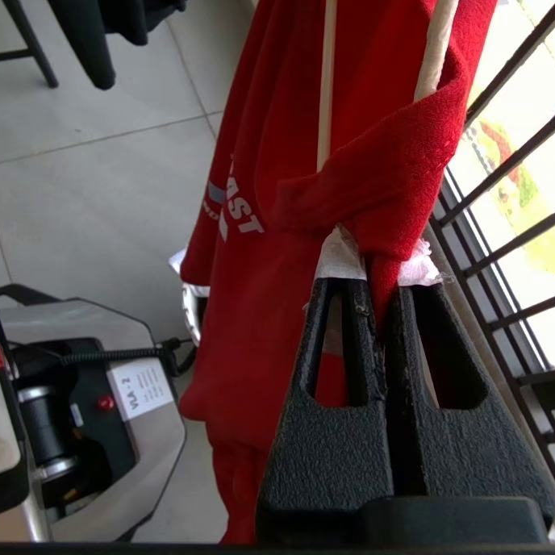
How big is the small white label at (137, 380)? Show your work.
Actual size ≈ 10.0 cm
Edges: (130, 361), (149, 411)
Apparent size = sqrt((149 - 130)^2 + (411 - 361)^2) = 53 px
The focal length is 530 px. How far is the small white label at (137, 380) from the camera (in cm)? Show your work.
Distance from the camera = focal length * actual size / apparent size = 530 * 10.0 / 53 = 100.0 cm
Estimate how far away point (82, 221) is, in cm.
130.0
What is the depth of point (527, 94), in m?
0.870
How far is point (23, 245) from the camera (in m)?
1.241
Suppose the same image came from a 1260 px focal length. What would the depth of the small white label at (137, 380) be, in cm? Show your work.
Distance from the camera = focal length * actual size / apparent size = 1260 * 10.0 / 53 = 237.7 cm
